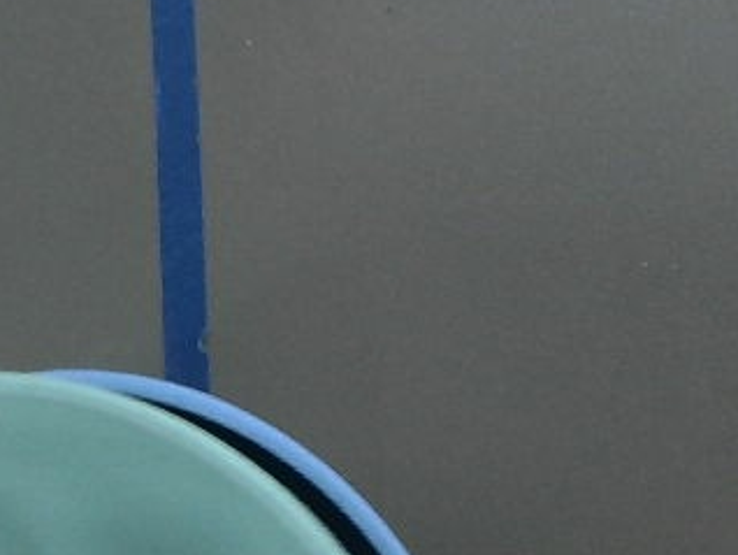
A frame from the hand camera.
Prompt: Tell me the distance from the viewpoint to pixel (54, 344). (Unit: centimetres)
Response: 23.5

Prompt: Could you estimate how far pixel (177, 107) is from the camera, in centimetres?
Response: 23.6

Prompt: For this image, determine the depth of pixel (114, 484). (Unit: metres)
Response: 0.187

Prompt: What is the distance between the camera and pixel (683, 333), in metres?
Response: 0.219

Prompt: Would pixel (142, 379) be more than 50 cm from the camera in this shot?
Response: no

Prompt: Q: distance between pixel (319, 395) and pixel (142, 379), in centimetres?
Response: 3.8

